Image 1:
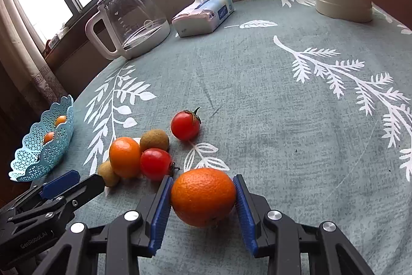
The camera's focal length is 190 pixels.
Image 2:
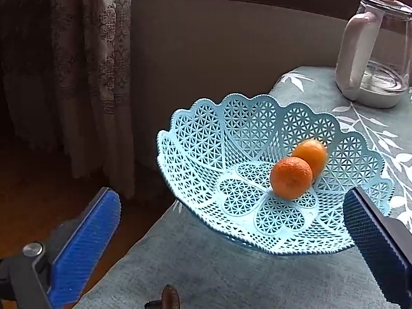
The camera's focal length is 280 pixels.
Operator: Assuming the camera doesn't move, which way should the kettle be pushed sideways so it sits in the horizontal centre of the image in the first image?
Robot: right
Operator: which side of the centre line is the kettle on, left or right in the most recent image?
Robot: right
